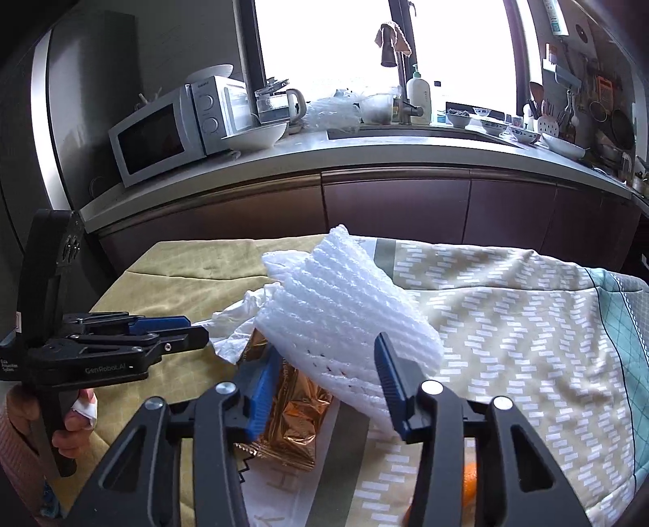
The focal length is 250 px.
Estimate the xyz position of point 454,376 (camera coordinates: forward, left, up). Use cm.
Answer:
(15.9, -9.5, -7.1)

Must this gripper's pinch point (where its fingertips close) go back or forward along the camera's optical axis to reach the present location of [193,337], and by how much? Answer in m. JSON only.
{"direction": "forward", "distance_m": 0.040}

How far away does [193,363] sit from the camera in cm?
19.4

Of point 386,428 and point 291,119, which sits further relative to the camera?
point 291,119

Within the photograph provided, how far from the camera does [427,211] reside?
517mm

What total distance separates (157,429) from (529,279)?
32.1cm

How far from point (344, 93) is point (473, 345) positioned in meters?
0.970

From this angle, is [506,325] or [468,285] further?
[468,285]

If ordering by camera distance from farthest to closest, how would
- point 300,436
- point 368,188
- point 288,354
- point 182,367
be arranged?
point 368,188
point 182,367
point 300,436
point 288,354

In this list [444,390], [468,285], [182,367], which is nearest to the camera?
[444,390]

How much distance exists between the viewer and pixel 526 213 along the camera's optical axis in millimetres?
502

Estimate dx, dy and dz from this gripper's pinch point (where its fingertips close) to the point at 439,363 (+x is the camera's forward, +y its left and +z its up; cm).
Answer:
(1.7, -7.3, -1.8)

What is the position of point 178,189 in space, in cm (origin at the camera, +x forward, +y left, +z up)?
(47.2, 34.1, 21.0)

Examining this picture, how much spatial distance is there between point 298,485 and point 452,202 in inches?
22.89

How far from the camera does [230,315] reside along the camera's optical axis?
0.667 feet

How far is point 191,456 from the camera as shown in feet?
0.421

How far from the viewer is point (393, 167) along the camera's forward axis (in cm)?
46.3

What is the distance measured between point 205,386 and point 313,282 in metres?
0.145

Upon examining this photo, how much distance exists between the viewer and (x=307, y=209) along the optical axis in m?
0.523

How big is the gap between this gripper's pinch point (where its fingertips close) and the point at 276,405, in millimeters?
54

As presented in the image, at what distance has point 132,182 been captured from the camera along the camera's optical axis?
625 mm

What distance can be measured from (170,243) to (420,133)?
920 millimetres

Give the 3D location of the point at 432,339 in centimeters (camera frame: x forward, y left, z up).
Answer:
(14.3, -6.6, -3.6)

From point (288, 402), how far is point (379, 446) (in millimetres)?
66

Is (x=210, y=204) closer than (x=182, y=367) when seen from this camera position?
No

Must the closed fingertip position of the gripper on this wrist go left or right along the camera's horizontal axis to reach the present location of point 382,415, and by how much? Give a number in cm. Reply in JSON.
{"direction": "right", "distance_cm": 3.0}

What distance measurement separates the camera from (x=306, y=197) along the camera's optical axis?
505mm
